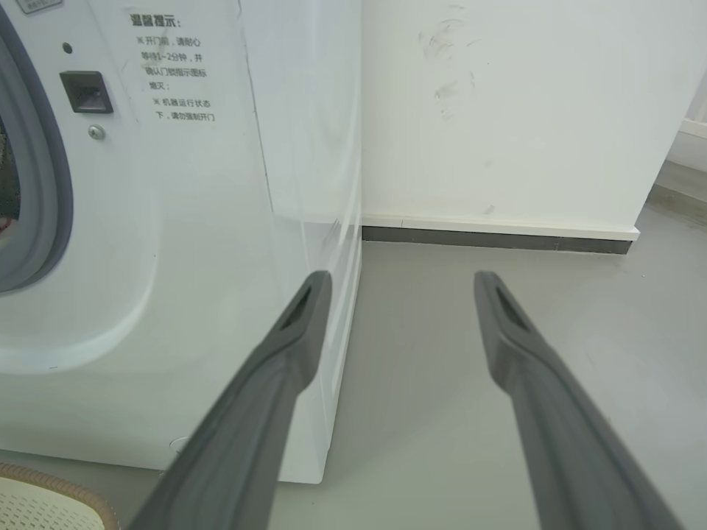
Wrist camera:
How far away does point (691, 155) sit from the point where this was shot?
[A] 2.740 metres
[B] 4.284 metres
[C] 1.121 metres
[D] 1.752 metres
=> C
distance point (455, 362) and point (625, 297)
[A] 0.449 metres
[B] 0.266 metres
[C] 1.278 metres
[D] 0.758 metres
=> A
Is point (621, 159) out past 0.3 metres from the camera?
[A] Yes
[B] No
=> A
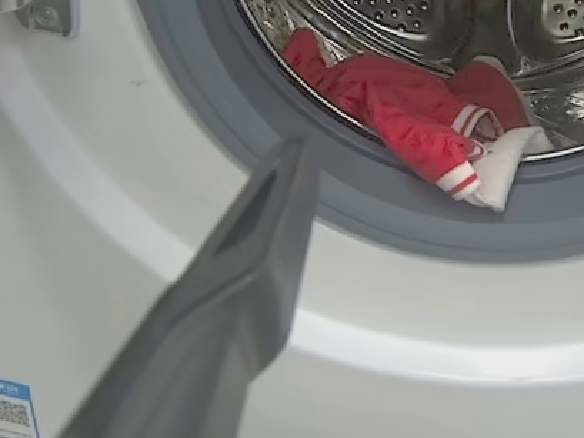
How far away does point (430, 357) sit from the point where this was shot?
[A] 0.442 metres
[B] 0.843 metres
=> A
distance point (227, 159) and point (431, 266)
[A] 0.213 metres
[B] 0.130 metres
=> B
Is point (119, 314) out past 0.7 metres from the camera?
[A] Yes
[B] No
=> B
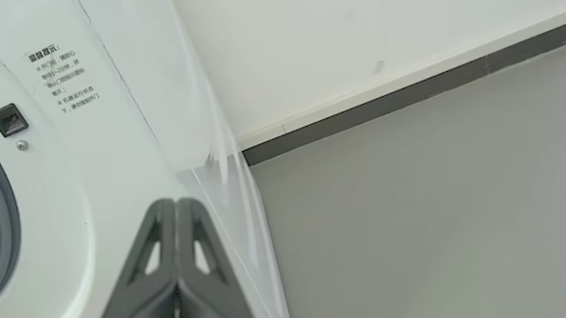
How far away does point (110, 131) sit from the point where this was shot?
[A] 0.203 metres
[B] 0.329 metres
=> B
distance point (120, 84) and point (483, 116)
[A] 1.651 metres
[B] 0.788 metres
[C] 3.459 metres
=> B
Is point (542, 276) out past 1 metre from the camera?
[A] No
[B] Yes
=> A
